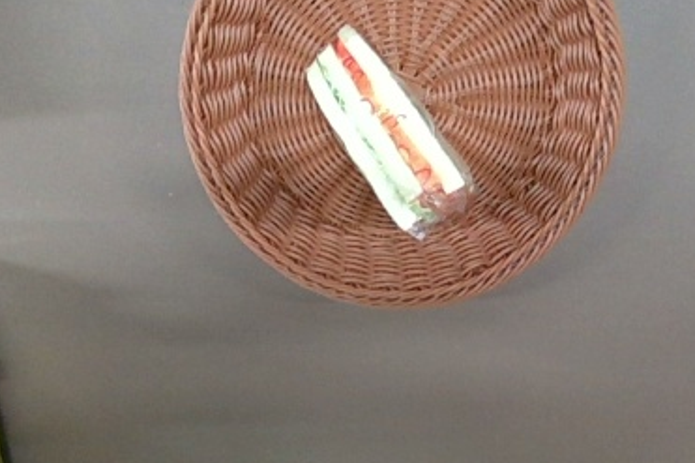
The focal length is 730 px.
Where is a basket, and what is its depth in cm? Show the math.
Position in the image: (263, 209)
Edge pixels: (180, 77), (624, 77)
Size in pixels = 624 − 180 = 444 px
Actual size ≈ 29.1 cm
Distance from the camera = focal length × actual size / size in pixels = 730 × 29.1 / 444 = 47.8 cm
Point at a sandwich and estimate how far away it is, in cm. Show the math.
Position in the image: (392, 134)
Edge pixels: (350, 156), (419, 107)
Size in pixels = √((419 − 350)² + (156 − 107)²) = 85 px
Actual size ≈ 5.2 cm
Distance from the camera = focal length × actual size / size in pixels = 730 × 5.2 / 85 = 44.7 cm
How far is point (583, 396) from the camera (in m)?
0.622
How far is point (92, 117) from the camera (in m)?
0.538
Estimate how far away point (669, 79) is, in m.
0.527
